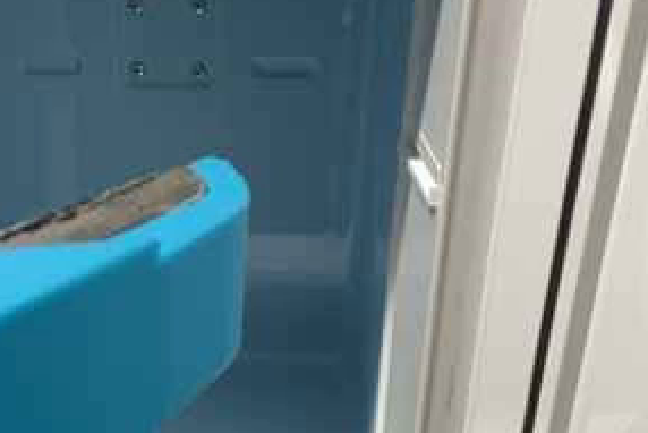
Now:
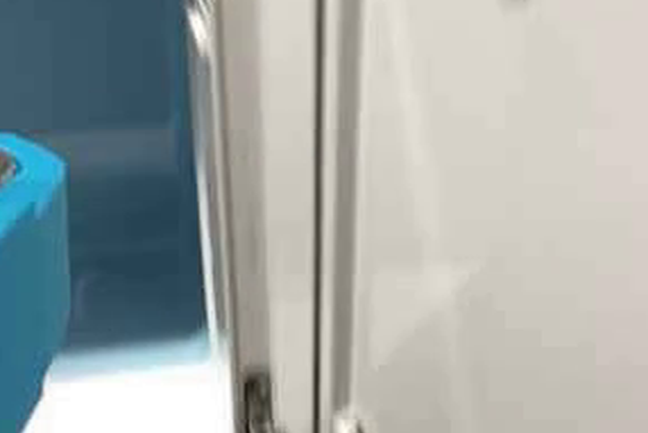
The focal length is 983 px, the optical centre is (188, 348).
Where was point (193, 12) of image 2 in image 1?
[415, 158]
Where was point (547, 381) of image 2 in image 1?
out of view
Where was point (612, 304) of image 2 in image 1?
out of view
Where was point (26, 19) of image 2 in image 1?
[223, 135]
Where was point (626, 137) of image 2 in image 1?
out of view
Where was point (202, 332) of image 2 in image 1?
out of view
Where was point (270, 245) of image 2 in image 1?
[474, 392]
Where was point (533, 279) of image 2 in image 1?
out of view
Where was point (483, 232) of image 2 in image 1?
out of view
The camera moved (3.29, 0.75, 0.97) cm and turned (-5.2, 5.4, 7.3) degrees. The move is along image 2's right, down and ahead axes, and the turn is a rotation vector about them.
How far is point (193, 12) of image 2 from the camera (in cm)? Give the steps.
Match in image 1: (415, 158)
Lens distortion: small
With the camera's turn undone = (415, 158) rotated by (5.2, -5.4, -7.3) degrees = (292, 46)
Disparity in x = 292 − 193 = 99 px
Pixels from centre = 292 − 188 = 104 px
Depth = (focal length × move right − pixels from centre × move ahead) / disparity = (983 × 3.29 − 104 × 0.97) / 99 = (3234.07 − 100.88) / 99 = 3133.19 / 99 = 31.6 cm
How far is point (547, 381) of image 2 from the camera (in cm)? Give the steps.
Match in image 1: out of view, so can't triangulate
Estimated depth ≈ 21.6 cm
